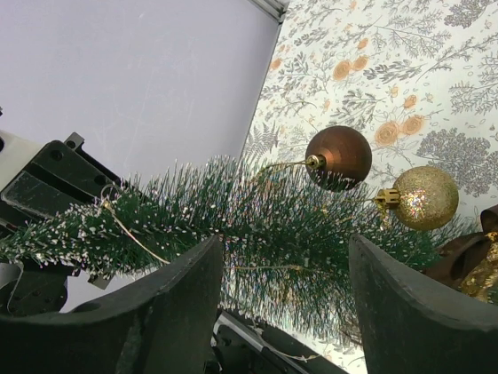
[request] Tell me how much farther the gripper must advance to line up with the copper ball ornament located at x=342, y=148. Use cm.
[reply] around 9.5cm
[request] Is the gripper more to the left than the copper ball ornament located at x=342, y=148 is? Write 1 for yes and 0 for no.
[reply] 1
